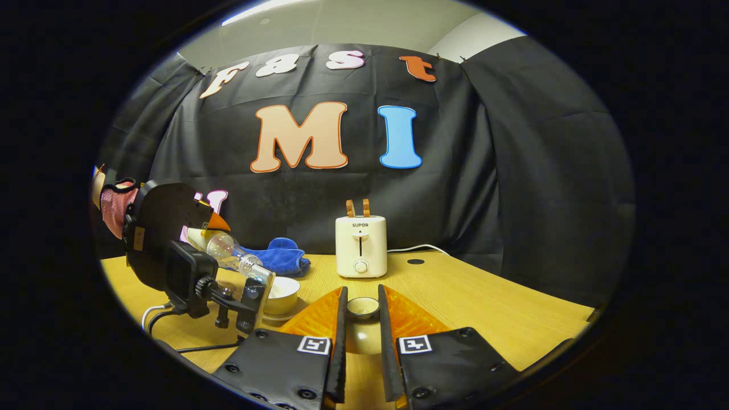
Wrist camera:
how far away is the cream toaster near [360, 246] from the camera in this shot
(in inches)
16.6 inches
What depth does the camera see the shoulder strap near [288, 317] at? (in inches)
no shoulder strap in view
Locate a blue cloth and estimate the distance from the camera (inches).
[281, 256], 18.1 inches
Does the camera see the wooden table near [484, 302] from a shorter distance than the spot at pixel [359, 78]?
yes
